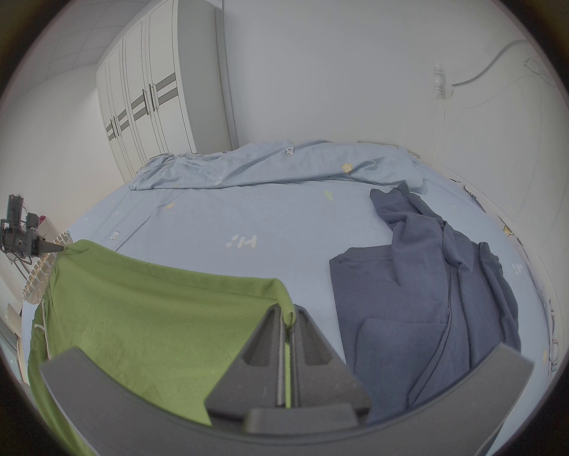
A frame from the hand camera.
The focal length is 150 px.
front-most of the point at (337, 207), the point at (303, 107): The point at (337, 207)
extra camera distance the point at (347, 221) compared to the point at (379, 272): 100 millimetres
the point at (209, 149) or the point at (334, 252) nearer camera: The point at (334, 252)
